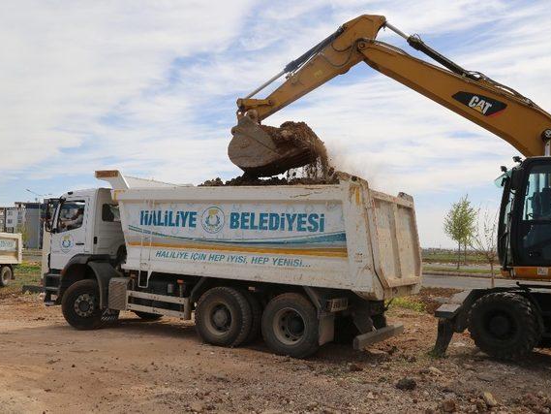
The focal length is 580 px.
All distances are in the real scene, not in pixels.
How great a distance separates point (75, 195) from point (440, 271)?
1066 inches

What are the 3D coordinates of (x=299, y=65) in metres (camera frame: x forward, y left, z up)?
(10.74, -0.44, 2.60)

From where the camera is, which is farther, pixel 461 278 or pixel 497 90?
pixel 461 278

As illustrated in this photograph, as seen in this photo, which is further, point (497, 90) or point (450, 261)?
point (450, 261)

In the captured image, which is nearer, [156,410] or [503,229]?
[156,410]

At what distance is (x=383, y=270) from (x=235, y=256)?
7.93 ft

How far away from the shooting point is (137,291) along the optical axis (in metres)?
10.7

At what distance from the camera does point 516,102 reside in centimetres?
918

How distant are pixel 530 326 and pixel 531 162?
224 centimetres

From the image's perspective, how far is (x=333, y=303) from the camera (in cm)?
843

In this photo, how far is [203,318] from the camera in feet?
31.5

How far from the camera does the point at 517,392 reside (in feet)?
22.3

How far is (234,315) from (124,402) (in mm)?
3188

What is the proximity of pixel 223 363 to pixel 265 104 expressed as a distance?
194 inches

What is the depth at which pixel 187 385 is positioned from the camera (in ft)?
22.7

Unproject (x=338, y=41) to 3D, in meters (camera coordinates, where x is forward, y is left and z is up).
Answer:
(10.46, -1.13, 2.96)

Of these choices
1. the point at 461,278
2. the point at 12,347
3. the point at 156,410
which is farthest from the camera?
the point at 461,278

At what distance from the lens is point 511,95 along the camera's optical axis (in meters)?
9.26

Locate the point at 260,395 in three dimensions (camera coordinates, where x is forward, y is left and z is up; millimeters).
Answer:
(6545, 174, -2109)

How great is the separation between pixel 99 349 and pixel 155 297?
1748 millimetres

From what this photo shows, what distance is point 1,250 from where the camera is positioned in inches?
891

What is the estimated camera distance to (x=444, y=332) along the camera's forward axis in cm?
874

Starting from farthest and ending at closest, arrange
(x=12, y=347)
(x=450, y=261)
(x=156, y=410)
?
(x=450, y=261) → (x=12, y=347) → (x=156, y=410)
